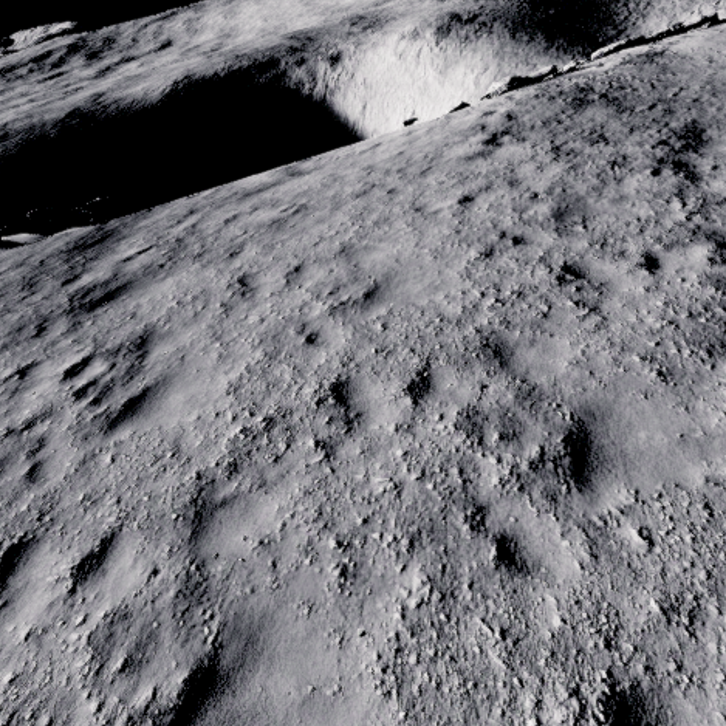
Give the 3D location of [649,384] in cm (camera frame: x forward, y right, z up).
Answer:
(579, 313, -20)

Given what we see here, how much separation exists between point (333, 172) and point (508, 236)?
22.5 feet

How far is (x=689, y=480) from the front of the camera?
485cm

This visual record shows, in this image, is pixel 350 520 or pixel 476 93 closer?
pixel 350 520

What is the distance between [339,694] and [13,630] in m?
3.22

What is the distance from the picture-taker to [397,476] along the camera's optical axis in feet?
17.6

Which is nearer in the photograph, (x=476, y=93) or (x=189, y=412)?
(x=189, y=412)

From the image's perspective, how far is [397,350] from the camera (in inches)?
275

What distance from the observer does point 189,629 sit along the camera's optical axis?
4476 mm

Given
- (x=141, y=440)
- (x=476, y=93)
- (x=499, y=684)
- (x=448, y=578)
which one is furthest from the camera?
(x=476, y=93)

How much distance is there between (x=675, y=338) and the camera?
6278mm

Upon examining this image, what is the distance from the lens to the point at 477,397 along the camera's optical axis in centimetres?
606

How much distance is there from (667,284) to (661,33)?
22586 mm

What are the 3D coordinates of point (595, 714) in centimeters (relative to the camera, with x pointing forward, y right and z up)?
(367, 152, -232)

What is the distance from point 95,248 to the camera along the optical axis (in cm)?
1255

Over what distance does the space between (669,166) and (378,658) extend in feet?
34.2

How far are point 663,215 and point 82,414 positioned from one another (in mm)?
9816

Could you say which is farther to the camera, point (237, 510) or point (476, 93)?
point (476, 93)

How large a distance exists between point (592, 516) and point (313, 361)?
3.89 meters

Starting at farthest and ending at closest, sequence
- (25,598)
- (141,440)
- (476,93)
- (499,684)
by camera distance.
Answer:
(476,93), (141,440), (25,598), (499,684)

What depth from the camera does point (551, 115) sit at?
1408cm

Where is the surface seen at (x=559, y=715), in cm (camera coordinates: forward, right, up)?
(369, 130, -235)

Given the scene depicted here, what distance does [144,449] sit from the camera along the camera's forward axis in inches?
247
